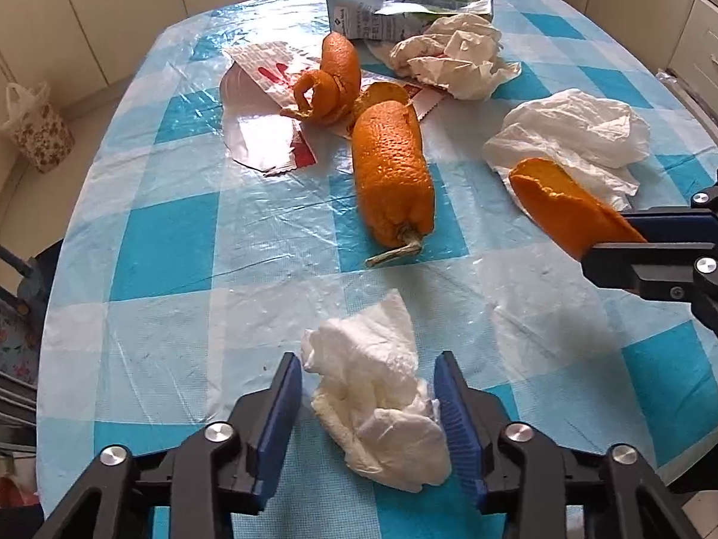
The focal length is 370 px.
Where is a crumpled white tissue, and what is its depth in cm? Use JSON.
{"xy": [373, 407], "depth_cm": 10.3}
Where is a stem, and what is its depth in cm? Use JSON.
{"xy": [409, 247], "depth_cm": 13.2}
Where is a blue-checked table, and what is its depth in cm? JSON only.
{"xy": [176, 240], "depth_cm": 16.1}
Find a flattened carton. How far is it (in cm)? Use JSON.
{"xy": [367, 9], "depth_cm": 22.1}
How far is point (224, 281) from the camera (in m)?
0.149
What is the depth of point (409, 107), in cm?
17.7
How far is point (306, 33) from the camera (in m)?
0.268
